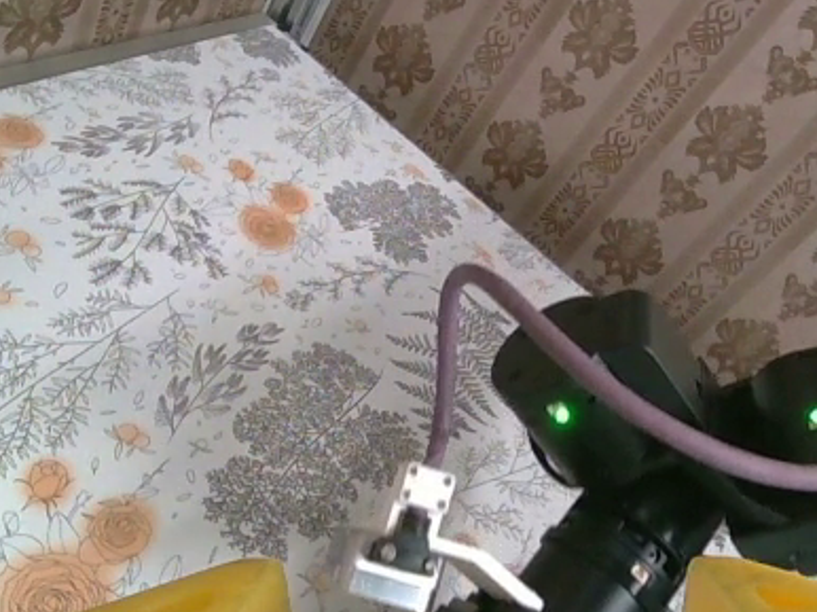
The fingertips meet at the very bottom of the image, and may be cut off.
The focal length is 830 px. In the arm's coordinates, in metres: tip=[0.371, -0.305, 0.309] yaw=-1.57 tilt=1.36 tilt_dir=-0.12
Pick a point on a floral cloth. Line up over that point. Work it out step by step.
Floral cloth: at (111, 308)
Where the gripper would land: below the picture
Error right in the picture ≈ -0.077 m
Error up in the picture ≈ 0.292 m
Picture right, in the arm's axes = (cos(yaw), sin(yaw)) = (cos(-1.57), sin(-1.57)) = (0.001, -1.000)
Picture up, in the arm's axes = (-sin(yaw), cos(yaw)) = (1.000, 0.001)
Move = error right · picture right + error up · picture up = -0.077 · (0.001, -1.000) + 0.292 · (1.000, 0.001) = (0.292, 0.077) m
Target = tip + move = (0.371, -0.305) + (0.292, 0.077) = (0.663, -0.228) m
Distance to move = √(0.292² + 0.077²) = 0.302 m
Lined up already (within 0.02 m)? 0.302 ≥ 0.02, so no
